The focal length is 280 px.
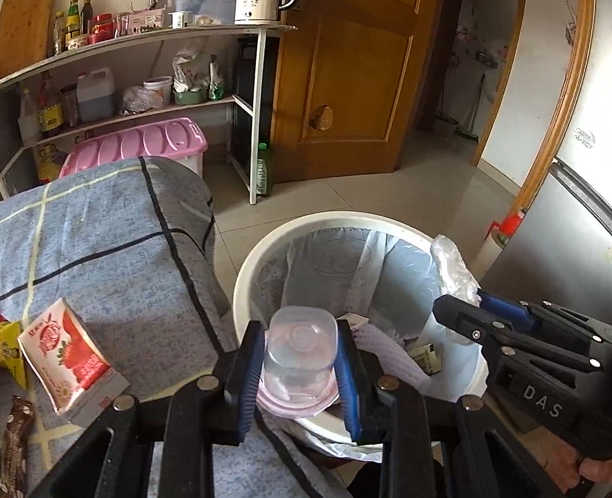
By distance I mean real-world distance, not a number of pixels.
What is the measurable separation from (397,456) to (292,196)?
4.082 feet

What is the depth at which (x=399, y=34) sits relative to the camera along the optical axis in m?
0.986

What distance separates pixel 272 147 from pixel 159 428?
1.224m

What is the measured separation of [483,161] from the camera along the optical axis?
203.4 cm

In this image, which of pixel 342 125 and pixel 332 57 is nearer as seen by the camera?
pixel 332 57

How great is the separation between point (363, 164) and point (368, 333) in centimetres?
128.9

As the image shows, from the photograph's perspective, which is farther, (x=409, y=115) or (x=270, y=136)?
(x=409, y=115)

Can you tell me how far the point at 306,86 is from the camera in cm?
103.5

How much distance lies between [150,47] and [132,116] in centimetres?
34.7

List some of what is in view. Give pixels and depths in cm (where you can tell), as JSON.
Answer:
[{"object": "blue checked table", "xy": [93, 261], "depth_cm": 21.1}, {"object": "brown bar wrapper", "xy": [14, 451]}, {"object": "clear plastic cup", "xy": [300, 349]}, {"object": "pink storage box", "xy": [139, 146], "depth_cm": 80.4}, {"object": "strawberry milk carton", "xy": [65, 354], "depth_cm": 11.8}, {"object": "wooden door", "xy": [347, 53], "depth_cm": 98.7}]

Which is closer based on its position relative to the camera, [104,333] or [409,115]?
[104,333]

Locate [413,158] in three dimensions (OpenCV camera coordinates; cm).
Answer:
(77.2, -64.6, 186.4)

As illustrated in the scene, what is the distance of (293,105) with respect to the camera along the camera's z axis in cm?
107.8

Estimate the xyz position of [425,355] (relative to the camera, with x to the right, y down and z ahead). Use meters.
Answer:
(0.127, 0.110, 0.265)

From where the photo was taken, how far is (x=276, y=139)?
3.794 ft

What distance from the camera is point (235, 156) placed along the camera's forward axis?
51.66 inches

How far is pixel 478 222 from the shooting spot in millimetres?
1406

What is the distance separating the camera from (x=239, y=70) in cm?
103.1
